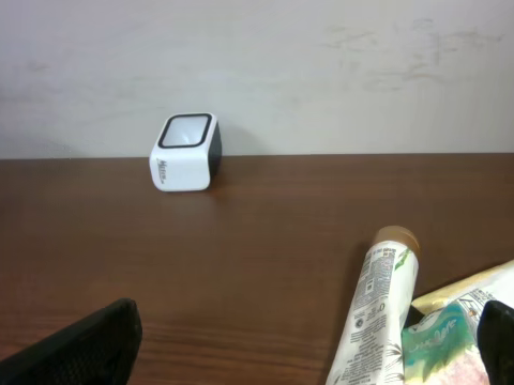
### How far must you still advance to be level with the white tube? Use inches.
4 inches

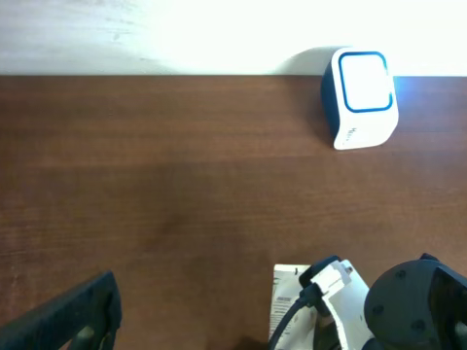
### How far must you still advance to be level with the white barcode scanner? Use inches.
15 inches

